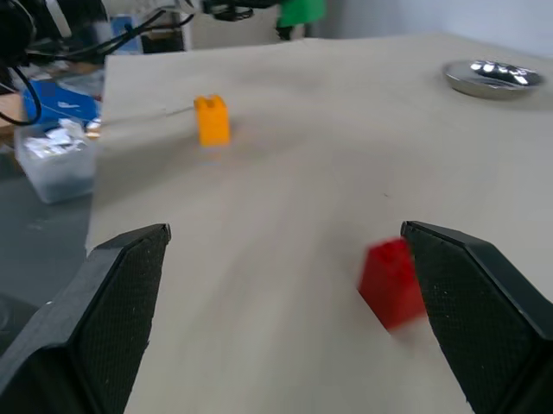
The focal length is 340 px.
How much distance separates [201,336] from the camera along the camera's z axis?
0.186m

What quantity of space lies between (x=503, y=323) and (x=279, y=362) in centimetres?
13.2

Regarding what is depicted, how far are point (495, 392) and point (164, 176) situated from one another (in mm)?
296

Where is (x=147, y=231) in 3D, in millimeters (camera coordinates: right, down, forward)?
(-32, 7, 88)

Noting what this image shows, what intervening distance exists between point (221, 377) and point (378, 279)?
0.316 ft

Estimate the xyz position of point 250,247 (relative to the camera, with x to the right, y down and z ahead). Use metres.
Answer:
(-0.014, 0.029, 0.241)

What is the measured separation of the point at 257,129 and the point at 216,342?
0.265 metres

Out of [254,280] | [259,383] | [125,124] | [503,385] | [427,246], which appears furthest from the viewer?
[125,124]

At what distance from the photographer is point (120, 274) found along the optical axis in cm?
6.9

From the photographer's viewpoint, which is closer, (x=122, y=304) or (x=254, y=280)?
(x=122, y=304)

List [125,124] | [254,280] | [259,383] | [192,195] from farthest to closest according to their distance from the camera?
[125,124] → [192,195] → [254,280] → [259,383]

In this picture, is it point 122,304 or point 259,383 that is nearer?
point 122,304

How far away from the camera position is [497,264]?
0.070 m

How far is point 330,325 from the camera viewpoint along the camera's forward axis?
0.190 metres

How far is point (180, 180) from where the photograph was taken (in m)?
0.311

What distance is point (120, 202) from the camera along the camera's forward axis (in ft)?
0.941

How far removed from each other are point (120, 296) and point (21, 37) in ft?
1.099

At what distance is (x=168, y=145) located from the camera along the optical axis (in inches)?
14.36

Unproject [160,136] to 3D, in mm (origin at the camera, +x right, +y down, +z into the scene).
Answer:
(-123, -77, 381)

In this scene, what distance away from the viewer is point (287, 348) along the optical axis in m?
0.180

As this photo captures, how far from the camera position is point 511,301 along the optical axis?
0.200ft

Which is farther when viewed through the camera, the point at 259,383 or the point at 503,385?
the point at 259,383

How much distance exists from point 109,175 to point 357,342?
0.261 meters
